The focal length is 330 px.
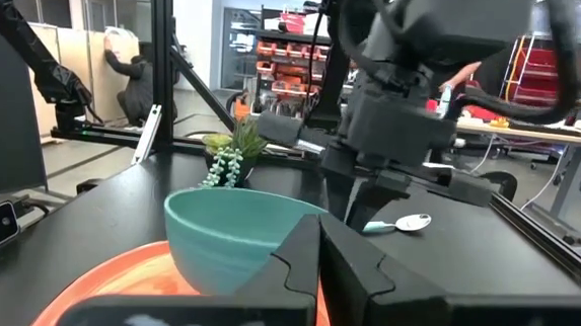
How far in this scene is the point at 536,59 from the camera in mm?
4049

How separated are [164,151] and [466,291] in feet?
2.120

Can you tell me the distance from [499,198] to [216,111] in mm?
622

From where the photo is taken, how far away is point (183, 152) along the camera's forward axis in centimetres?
76.3

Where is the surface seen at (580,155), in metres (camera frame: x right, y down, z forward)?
(2.365, -0.062, 2.704)

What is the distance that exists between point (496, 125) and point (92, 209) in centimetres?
269.5

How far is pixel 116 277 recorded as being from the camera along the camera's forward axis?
31.1 centimetres

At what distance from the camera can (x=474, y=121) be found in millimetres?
2453

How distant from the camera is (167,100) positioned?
2.436 ft

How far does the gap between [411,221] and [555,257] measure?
8.07 inches

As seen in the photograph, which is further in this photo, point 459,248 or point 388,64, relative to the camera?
point 459,248

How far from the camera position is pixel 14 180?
2.117m

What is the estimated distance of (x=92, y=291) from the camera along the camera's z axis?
0.947ft

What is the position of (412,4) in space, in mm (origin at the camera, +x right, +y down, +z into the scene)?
(67, -88, 184)

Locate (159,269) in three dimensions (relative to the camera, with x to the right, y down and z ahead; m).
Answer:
(-0.137, 0.112, 0.337)

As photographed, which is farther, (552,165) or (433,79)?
(552,165)

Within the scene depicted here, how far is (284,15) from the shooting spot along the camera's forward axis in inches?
99.86

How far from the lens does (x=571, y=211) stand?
3.058 meters

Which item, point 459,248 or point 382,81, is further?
point 459,248

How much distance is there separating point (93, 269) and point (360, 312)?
1.103 ft

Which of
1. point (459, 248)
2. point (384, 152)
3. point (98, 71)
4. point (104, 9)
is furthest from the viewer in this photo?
point (104, 9)

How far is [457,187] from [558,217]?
343.3 centimetres

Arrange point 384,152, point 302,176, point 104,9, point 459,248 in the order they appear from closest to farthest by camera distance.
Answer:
point 384,152 < point 459,248 < point 302,176 < point 104,9
